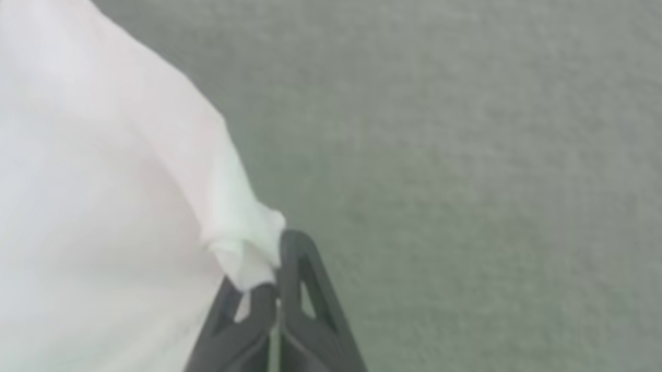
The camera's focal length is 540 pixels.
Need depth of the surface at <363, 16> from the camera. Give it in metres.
0.204 metres
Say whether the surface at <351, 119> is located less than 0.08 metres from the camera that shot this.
No
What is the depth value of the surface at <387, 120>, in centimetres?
20.3 centimetres
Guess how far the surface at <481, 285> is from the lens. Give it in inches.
7.8 inches
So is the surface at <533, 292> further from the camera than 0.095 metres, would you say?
Yes
